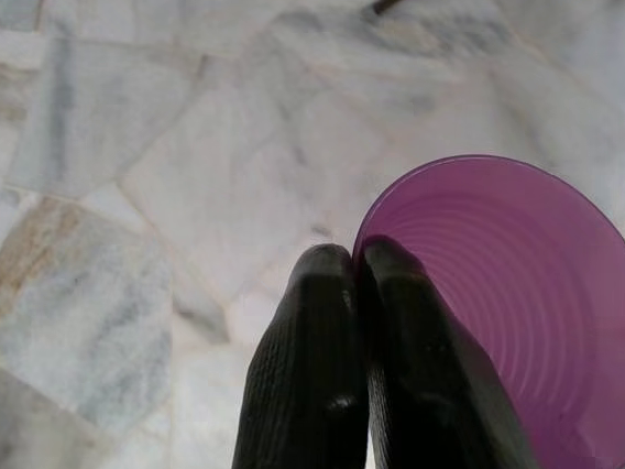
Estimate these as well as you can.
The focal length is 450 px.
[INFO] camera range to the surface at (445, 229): 13.0 cm
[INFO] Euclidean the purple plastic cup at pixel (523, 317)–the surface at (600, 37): 86.6 cm
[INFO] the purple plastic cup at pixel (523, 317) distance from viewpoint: 12.4 cm
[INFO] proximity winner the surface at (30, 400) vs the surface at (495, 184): the surface at (495, 184)
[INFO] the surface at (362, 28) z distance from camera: 78.8 cm
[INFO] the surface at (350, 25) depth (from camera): 79.2 cm
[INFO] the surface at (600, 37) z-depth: 76.8 cm
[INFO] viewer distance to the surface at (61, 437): 78.8 cm
